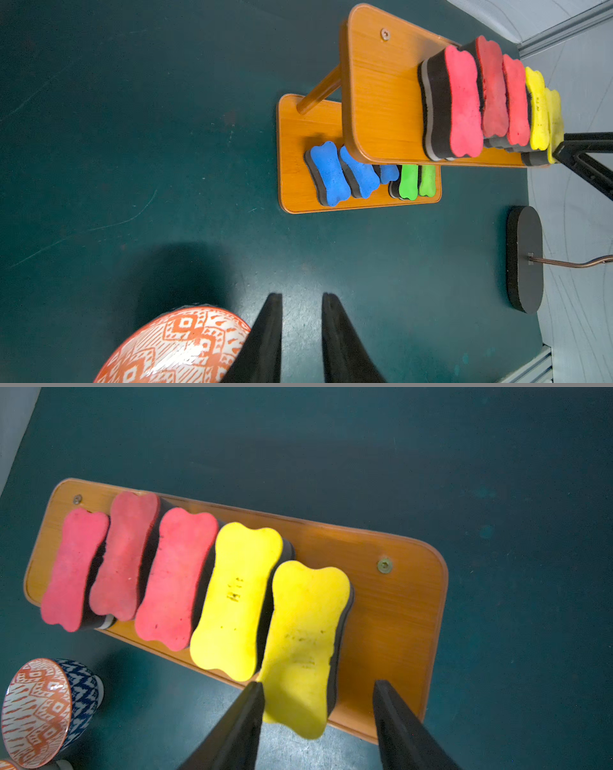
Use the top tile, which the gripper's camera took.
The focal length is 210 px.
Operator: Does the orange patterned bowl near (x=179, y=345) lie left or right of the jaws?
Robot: Left for the orange patterned bowl near (x=179, y=345).
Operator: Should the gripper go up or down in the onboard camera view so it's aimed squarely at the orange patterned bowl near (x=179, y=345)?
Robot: Down from the camera's view.
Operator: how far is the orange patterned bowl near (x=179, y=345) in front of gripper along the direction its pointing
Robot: The orange patterned bowl near (x=179, y=345) is 0.050 meters ahead.
